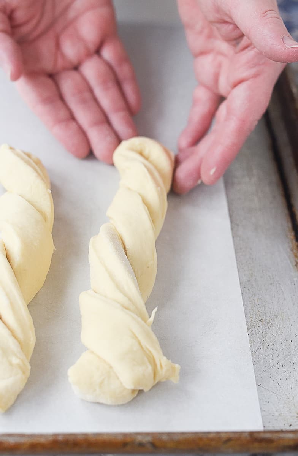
From where this photo was taken, how far away is the twisted dough stick @ <126, 283>?
(a) 386 mm (b) 197 mm
Answer: a
